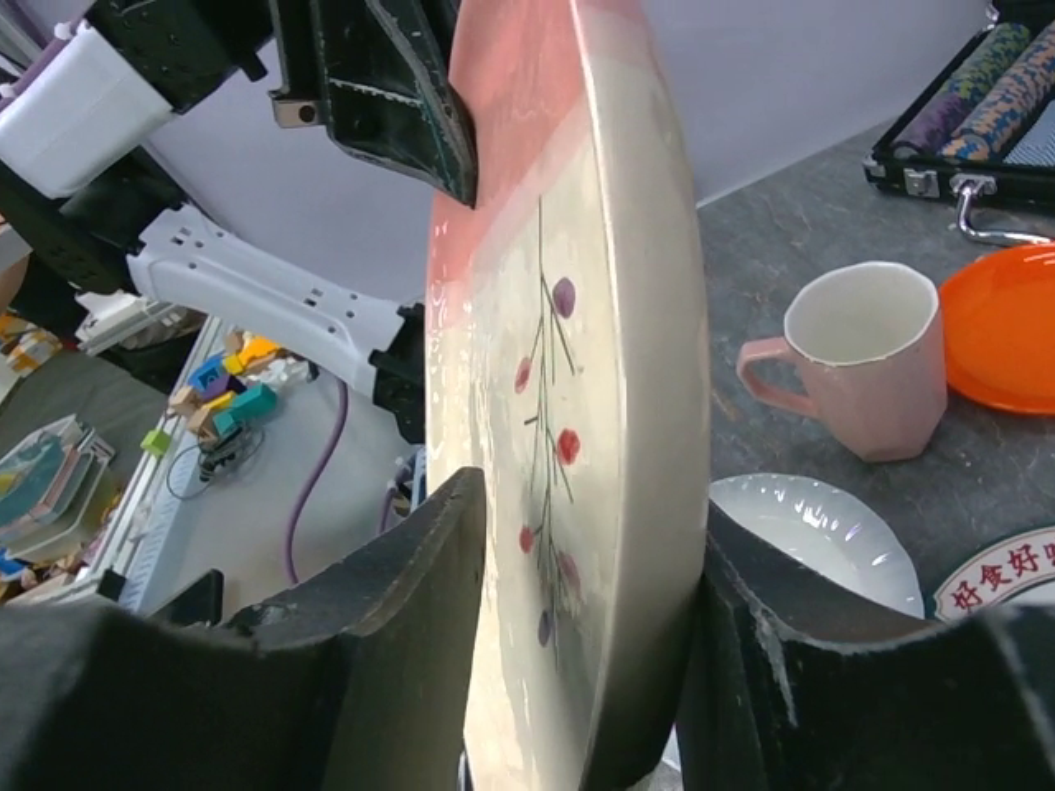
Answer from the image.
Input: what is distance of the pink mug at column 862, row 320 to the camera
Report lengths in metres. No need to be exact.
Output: 0.44 metres
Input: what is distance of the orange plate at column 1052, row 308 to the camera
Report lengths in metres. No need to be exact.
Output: 0.47 metres
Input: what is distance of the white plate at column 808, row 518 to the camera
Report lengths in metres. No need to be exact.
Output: 0.43 metres
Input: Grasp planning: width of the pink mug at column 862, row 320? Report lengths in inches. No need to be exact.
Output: 4 inches
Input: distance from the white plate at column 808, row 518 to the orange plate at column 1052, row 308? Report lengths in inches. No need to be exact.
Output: 9 inches
